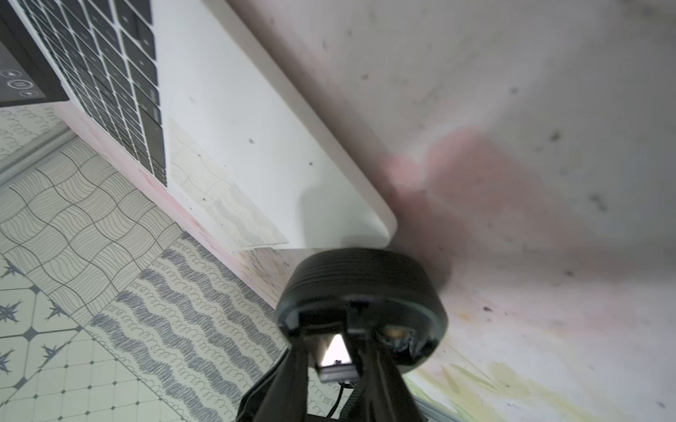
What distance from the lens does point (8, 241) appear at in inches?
22.36

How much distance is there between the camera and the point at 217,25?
0.06 meters

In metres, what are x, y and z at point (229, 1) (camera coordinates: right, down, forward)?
(-0.028, -0.050, 0.070)

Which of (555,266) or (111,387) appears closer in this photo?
(555,266)

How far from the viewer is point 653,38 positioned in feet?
0.11

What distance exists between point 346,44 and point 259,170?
6.3cm

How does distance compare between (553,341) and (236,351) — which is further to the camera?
(236,351)

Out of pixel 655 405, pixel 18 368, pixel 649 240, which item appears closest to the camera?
pixel 649 240

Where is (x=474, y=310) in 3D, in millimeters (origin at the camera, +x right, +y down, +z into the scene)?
(50, 34, 107)

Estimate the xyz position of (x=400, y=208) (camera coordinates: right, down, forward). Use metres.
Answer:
(0.020, -0.001, 0.089)

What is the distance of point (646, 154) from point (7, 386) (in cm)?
85.6

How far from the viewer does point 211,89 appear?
88 millimetres

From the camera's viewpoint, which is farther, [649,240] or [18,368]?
[18,368]

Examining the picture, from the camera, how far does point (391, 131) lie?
6.9 cm

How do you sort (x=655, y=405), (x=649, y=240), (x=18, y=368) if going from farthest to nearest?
1. (x=18, y=368)
2. (x=655, y=405)
3. (x=649, y=240)

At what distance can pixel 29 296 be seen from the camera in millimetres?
560

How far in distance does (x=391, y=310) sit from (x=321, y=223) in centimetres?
3.9

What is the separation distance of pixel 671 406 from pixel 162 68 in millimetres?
183

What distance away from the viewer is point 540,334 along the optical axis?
0.09 metres

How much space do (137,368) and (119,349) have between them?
0.05 m

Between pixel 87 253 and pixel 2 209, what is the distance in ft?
0.58

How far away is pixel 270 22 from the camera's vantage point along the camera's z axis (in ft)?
0.22

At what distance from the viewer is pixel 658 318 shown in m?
0.06
